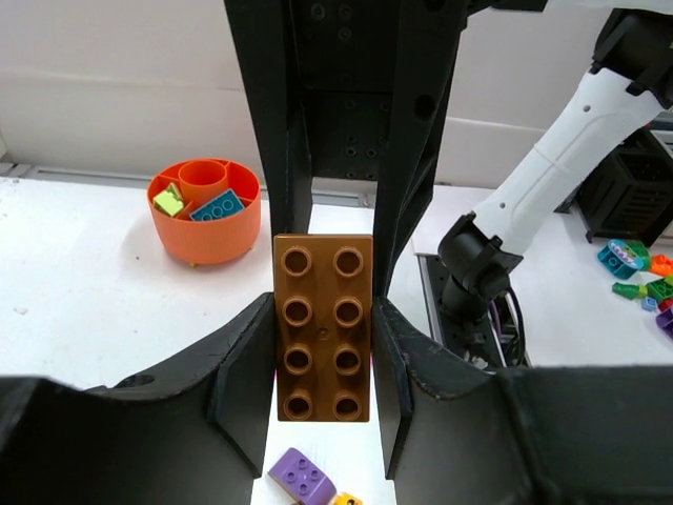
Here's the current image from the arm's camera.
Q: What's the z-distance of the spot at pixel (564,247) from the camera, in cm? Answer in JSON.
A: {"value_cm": 71}
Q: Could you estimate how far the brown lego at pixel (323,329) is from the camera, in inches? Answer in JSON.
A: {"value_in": 5}
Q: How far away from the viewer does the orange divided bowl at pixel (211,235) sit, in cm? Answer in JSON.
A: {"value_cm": 53}
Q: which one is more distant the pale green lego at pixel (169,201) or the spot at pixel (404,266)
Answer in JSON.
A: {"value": "spot at pixel (404,266)"}
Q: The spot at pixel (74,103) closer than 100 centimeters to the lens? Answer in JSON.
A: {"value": true}
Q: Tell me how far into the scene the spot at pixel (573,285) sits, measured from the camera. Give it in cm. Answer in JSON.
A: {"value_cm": 65}
